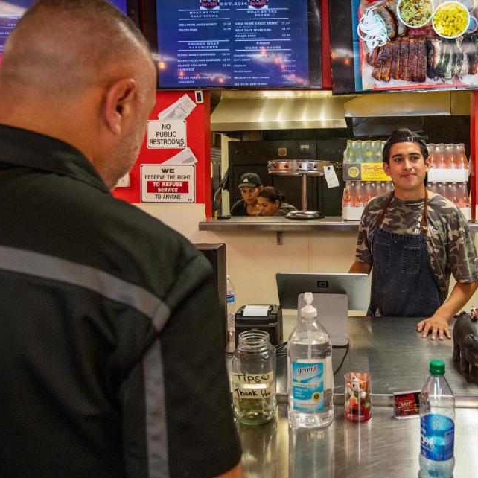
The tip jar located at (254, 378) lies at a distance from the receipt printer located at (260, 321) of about 0.38m.
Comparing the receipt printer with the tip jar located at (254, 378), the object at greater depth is the receipt printer.
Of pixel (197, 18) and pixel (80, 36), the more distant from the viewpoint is pixel (197, 18).
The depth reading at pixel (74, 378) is 1.05m.
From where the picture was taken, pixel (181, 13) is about 3.47m away.
